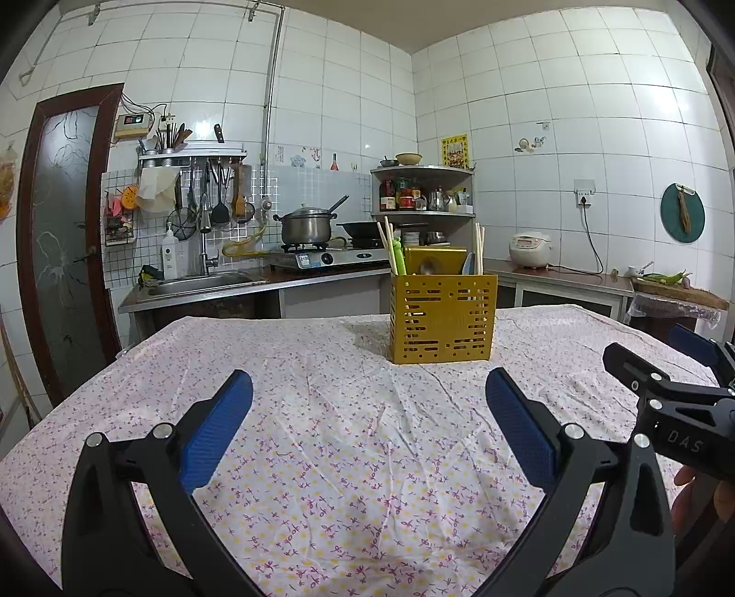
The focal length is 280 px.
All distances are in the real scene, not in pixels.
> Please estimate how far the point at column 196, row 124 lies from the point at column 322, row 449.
approximately 164.8 centimetres
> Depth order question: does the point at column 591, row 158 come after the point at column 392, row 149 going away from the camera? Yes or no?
no
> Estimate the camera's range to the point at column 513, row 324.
approximately 53.0 centimetres
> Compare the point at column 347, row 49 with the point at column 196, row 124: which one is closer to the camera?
the point at column 196, row 124
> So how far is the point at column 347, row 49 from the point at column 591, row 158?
approximately 190.3 centimetres
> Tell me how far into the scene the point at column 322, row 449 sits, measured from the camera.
approximately 22.6 centimetres
